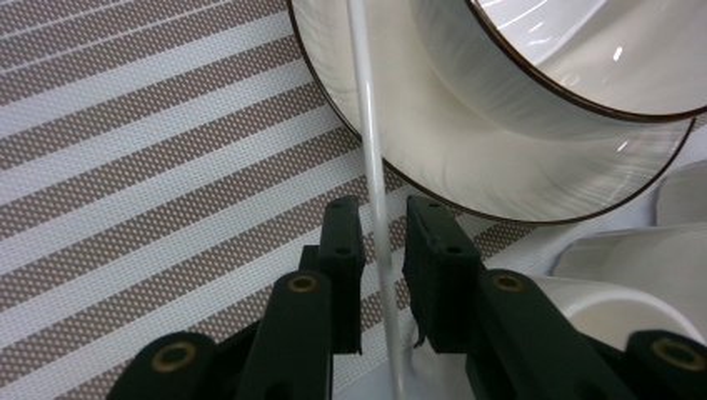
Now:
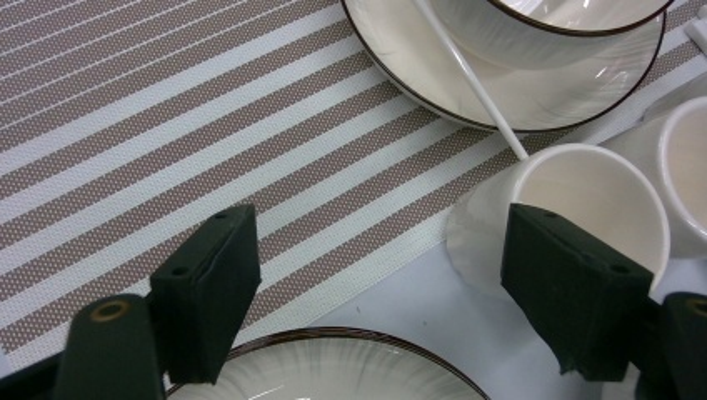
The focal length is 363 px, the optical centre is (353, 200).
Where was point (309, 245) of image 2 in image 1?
hidden
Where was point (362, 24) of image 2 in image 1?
[317, 44]
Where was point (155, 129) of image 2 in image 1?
[3, 174]
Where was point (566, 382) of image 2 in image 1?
out of view
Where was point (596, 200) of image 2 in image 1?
[617, 342]
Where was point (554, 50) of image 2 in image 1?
[585, 131]
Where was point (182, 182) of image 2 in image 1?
[41, 257]
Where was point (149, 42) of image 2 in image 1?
[1, 38]
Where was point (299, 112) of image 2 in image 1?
[225, 161]
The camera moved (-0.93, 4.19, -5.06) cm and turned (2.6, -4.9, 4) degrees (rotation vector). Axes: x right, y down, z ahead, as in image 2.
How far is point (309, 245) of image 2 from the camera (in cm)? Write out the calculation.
In image 1: hidden, so can't triangulate
Depth: about 18.4 cm
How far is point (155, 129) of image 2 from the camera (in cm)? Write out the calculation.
In image 1: (3, 174)
Lens distortion: small
With the camera's turn undone = (3, 174) rotated by (-2.6, 4.9, -4) degrees = (58, 213)
Parallax in x = 58 - 155 = -97 px
Pixels from centre = 58 - 353 = -295 px
Depth = (focal length * move right - pixels from centre * move ahead) / parallax = (363 * (-0.93) - (-295) * (-5.06)) / (-97) = (-337.59 - 1492.7) / (-97) = -1830.29 / (-97) = 18.9 cm
